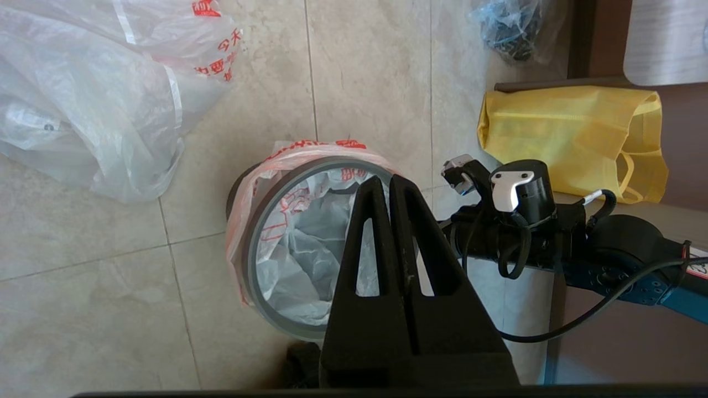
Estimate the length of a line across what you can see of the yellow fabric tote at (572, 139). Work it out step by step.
True size ≈ 23.7 cm
Edges: (569, 193), (577, 86)
Size in pixels = √((577 - 569)² + (193 - 86)²) = 107 px
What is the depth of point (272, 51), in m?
0.671
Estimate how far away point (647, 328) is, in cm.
103.0
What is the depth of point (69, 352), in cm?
61.0
